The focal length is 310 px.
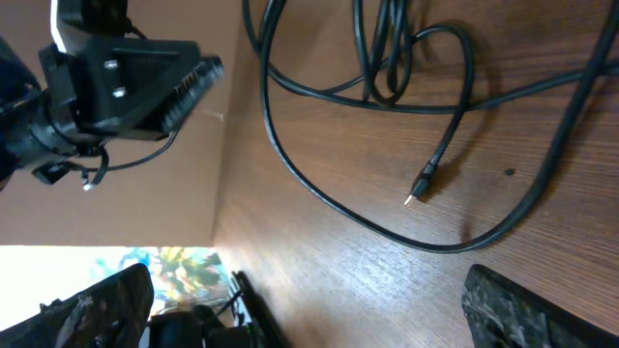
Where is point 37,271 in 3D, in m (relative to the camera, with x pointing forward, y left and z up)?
(2.184, 1.893, -0.692)

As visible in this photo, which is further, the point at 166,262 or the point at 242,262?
the point at 166,262

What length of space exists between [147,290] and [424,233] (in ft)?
0.647

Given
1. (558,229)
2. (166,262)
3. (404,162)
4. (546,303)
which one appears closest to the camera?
(546,303)

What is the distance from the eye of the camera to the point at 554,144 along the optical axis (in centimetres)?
16.2

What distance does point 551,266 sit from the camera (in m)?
0.159

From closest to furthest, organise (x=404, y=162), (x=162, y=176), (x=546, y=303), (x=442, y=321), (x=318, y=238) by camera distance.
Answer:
(x=546, y=303)
(x=442, y=321)
(x=404, y=162)
(x=318, y=238)
(x=162, y=176)

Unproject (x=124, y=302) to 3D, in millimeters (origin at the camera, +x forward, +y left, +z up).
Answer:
(81, 48, -34)

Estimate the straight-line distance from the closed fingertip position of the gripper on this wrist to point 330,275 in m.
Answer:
0.268

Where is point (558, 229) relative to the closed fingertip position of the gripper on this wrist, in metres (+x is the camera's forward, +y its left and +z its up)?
(0.063, -0.128, 0.006)

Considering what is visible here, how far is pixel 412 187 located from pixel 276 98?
1.248 feet

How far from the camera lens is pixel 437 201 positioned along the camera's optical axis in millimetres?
228

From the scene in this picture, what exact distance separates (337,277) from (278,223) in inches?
7.25

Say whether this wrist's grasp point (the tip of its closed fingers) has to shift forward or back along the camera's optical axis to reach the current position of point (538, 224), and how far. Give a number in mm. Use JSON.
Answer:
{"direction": "forward", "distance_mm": 72}

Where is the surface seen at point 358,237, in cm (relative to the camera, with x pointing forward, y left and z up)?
(30.9, -5.1, -6.4)

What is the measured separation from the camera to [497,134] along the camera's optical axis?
0.192 m

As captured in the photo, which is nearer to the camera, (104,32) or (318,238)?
(104,32)

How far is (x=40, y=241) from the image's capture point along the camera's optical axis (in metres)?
0.821

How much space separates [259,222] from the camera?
58.0 centimetres

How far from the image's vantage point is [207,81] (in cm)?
25.3

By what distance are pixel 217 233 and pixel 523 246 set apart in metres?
0.845

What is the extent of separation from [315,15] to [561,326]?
0.465 m

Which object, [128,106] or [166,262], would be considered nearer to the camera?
[128,106]

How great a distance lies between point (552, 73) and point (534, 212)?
0.075 metres

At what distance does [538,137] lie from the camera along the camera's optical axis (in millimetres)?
171

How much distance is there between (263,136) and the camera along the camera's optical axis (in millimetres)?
609

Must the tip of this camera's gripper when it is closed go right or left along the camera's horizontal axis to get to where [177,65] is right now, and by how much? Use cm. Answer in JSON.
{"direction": "left", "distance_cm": 9.6}
